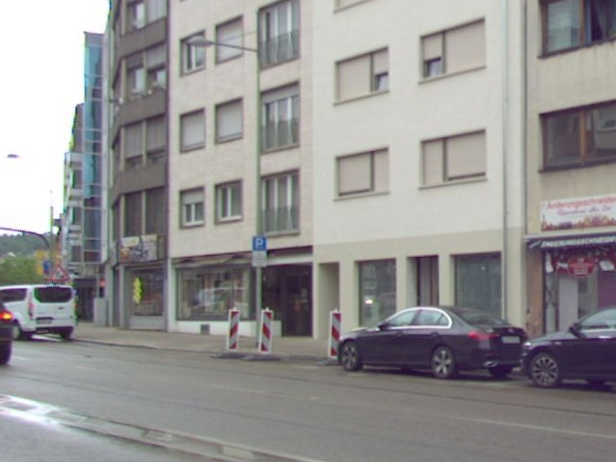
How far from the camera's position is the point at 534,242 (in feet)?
76.1

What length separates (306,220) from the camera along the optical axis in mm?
31858

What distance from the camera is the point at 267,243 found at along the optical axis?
95.3ft

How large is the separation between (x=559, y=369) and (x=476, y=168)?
34.7ft

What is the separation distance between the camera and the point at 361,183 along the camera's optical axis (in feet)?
97.1

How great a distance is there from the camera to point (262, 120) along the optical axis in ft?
114

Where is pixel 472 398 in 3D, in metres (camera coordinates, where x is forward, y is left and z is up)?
(15.01, -2.64, -2.63)

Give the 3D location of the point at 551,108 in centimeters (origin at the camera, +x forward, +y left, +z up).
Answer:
(2328, -607, 305)

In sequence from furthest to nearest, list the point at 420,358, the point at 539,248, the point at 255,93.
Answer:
the point at 255,93 → the point at 539,248 → the point at 420,358

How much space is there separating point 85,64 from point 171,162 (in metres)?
20.8

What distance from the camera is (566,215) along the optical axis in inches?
892

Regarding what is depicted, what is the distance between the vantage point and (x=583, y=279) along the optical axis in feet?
72.8

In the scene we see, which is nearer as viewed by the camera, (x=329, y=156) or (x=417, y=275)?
(x=417, y=275)

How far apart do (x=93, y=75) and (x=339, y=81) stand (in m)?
30.5

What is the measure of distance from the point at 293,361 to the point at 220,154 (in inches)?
505

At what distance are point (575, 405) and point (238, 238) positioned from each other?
22951 mm

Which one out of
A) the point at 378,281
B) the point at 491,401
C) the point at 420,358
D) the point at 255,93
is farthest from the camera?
the point at 255,93

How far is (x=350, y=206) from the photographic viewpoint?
29.7m

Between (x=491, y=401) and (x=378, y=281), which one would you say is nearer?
(x=491, y=401)

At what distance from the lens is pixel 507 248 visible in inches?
948

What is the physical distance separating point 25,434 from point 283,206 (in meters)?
23.0

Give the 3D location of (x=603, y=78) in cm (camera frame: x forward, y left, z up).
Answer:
(2191, -703, 361)

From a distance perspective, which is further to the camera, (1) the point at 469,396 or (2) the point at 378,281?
(2) the point at 378,281
